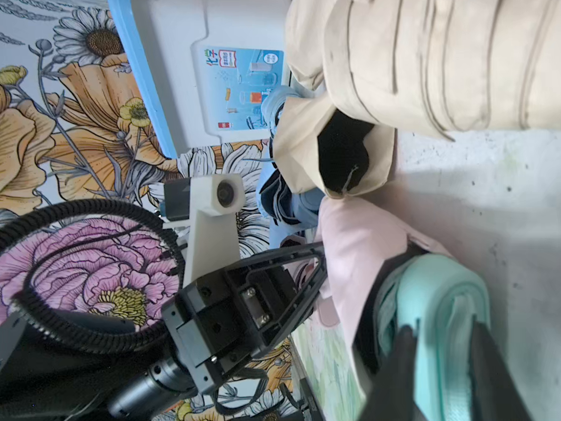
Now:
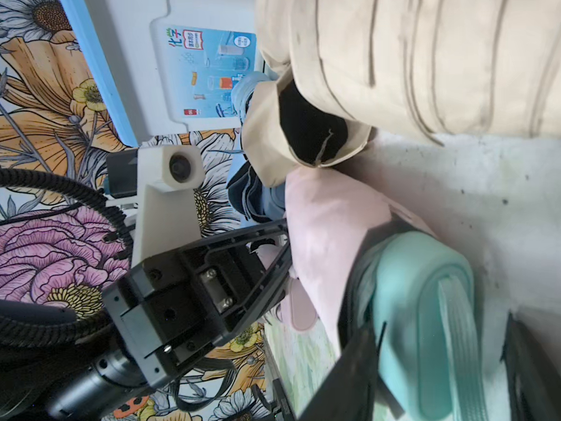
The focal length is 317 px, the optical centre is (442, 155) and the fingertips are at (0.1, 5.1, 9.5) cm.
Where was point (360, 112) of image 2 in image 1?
[385, 115]
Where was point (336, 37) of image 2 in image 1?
[365, 54]
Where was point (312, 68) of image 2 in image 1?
[344, 80]
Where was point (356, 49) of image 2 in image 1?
[381, 64]
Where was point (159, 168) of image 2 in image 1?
[209, 196]
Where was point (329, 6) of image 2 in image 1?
[359, 30]
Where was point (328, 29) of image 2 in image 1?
[358, 48]
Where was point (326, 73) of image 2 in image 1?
[356, 84]
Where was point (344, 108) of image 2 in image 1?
[370, 113]
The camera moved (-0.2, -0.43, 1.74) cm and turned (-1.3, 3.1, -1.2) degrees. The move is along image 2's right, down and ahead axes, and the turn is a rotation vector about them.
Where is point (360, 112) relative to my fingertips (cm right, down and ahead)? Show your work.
Same point in image 1: (385, 115)
Lens distortion: small
Without the rotation = (385, 115) rotated by (1.3, -3.1, 1.2) degrees = (368, 106)
Disparity in x = 368 - 360 = 8 px, too small to triangulate
Depth by eye ≈ 9.8 cm
Right of the camera = (x - centre x) × depth / focal length = (360 - 442) × 9.8 / 317 = -2.5 cm
Down from the camera = (y - centre y) × depth / focal length = (112 - 155) × 9.8 / 317 = -1.3 cm
From the fingertips = (right, down, depth) - fingertips = (-2.5, -1.3, 9.8) - (0.1, 5.1, 9.5) = (-2.6, -6.4, 0.3) cm
Between the fingers? no
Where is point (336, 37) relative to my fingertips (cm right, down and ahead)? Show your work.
Same point in image 1: (365, 54)
Lens distortion: small
Without the rotation = (365, 54) rotated by (1.3, -3.1, 1.2) degrees = (348, 43)
Disparity in x = 348 - 336 = 12 px
Pixels from centre = 348 - 442 = -94 px
Depth = (focal length × move right - pixels from centre × move ahead) / disparity = (317 × (-0.2) - (-94) × 1.74) / 12 = (-63.4 - (-163.56)) / 12 = 100.16 / 12 = 8.3 cm
Right of the camera ≈ -2.8 cm
Down from the camera ≈ -2.9 cm
From the fingertips = (right, down, depth) - fingertips = (-2.8, -2.9, 8.3) - (0.1, 5.1, 9.5) = (-2.9, -8.0, -1.2) cm
Between the fingers? no
